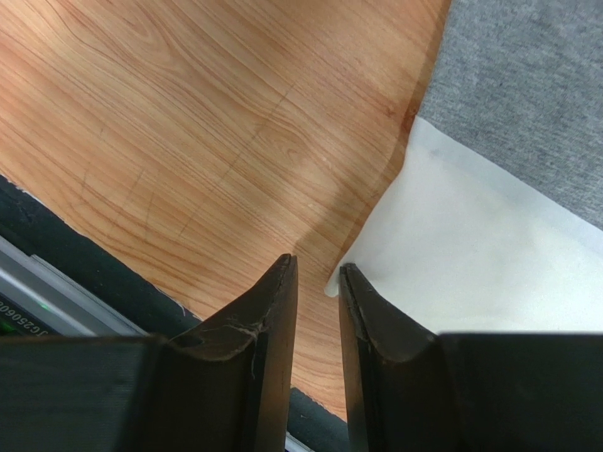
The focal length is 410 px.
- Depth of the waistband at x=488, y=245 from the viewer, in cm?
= 14.4
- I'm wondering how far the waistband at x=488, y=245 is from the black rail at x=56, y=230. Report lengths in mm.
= 183
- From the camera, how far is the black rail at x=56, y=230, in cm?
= 18.5
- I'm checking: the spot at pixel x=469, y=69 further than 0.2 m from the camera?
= no
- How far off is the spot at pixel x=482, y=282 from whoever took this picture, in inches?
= 5.8
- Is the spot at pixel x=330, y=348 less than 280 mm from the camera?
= yes
